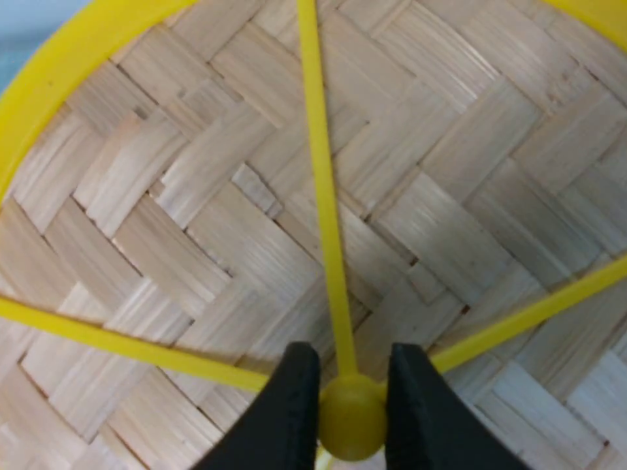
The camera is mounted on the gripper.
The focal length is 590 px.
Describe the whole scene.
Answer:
A pale tan surface woven from flat strips fills most of the view, with a patch of blue-green at the top left corner. Over it lies a yellow curved rim with thin spokes that meet near a rounded yellow piece at the bottom. Two blurry dark gripper fingers sit on either side of that piece.
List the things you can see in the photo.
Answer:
A yellow rim with thin spokes and a rounded center, a woven surface, and two dark gripper fingers.
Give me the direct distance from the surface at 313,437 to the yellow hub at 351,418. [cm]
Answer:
Roughly 1.1 cm.
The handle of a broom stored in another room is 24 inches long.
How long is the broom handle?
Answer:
24 inches
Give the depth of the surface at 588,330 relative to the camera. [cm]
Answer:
Somewhere near 12.8 cm.
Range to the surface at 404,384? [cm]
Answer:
Close to 9.7 cm.
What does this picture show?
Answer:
It shows a close-up of a yellow frame with thin spokes and a rounded yellow center over a woven surface, with dark gripper fingers at the bottom.
